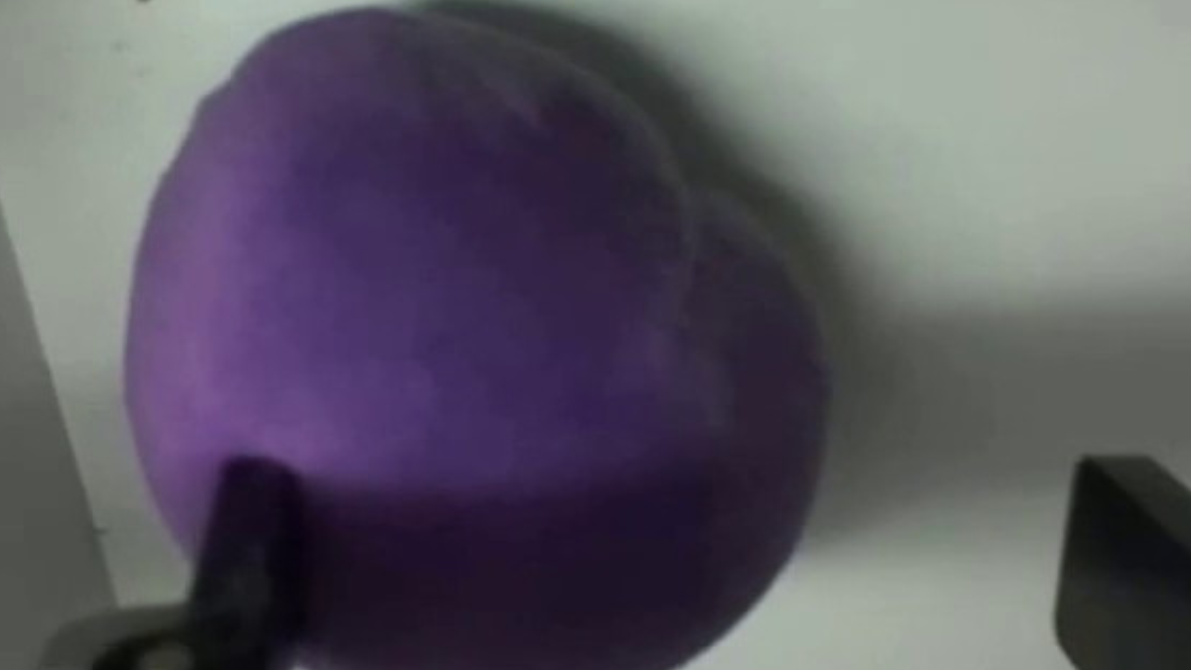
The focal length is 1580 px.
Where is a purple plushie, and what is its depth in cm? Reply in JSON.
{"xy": [459, 315], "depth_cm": 14.5}
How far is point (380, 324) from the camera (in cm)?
14.5
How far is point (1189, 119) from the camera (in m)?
0.186
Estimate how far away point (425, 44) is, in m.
0.162
